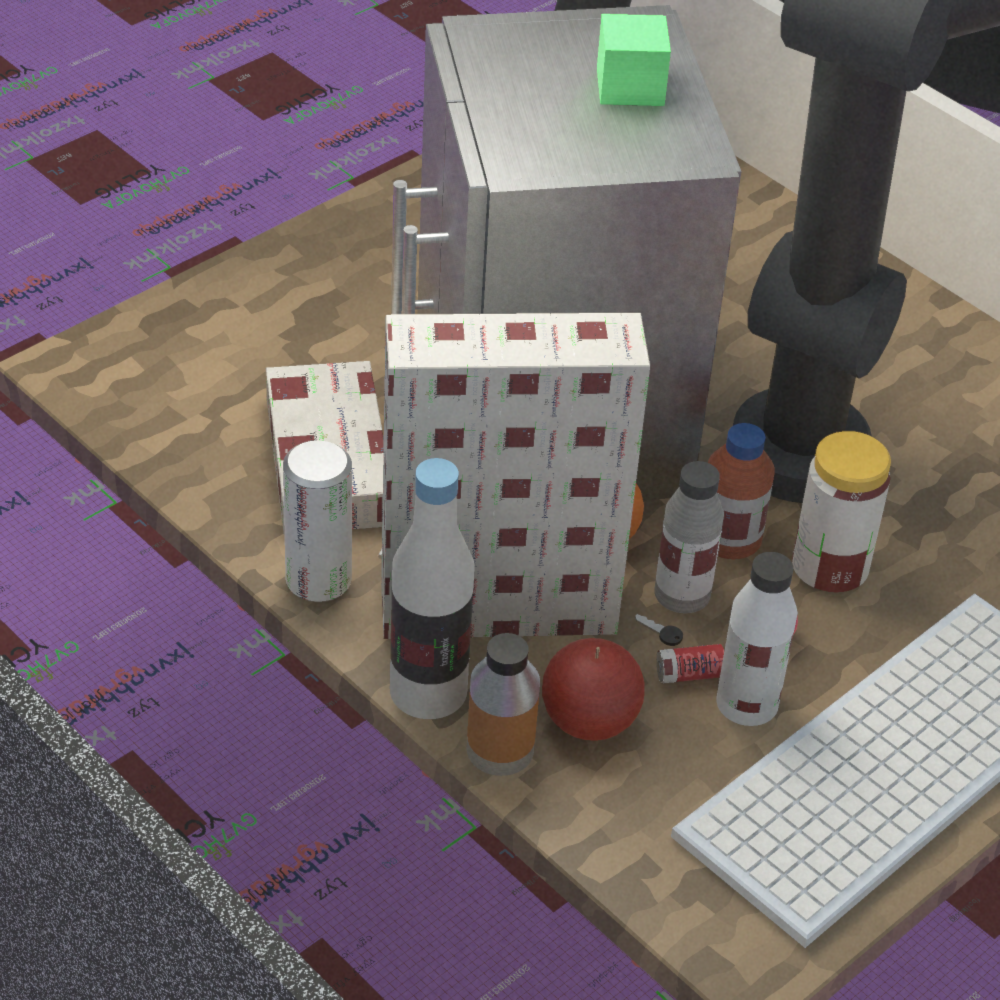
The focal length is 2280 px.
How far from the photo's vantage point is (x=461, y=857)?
7.898ft

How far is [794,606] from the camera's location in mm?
1686

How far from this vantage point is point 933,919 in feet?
7.81

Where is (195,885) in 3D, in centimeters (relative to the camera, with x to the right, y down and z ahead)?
(-18.1, 22.9, 135.5)

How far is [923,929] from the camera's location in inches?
93.29

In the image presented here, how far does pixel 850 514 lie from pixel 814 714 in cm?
16.0

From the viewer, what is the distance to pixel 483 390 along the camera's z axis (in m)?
1.62

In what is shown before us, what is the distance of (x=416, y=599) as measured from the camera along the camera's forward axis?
1650 mm

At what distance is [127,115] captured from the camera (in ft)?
10.96

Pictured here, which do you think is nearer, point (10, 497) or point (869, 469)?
point (869, 469)

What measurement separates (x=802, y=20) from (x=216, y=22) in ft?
6.76

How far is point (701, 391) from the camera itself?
184.5cm

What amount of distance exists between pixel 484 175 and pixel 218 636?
1052 mm

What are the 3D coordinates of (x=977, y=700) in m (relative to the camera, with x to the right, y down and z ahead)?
(0.368, 0.154, 1.757)

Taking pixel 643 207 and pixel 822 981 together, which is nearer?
pixel 822 981

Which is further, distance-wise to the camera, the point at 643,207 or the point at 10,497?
the point at 10,497

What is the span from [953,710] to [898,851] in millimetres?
146

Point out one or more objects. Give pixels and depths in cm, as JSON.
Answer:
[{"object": "bottle", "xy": [743, 490], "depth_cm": 182.3}]
